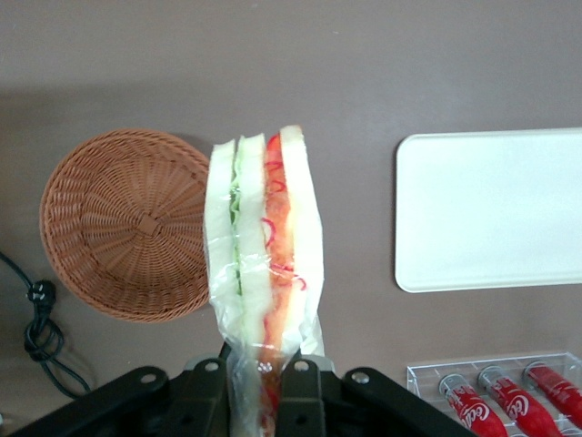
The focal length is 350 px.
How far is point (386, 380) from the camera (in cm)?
10.8
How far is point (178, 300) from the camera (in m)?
0.557
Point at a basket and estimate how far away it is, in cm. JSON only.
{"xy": [122, 205], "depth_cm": 55.0}
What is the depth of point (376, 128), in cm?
56.2
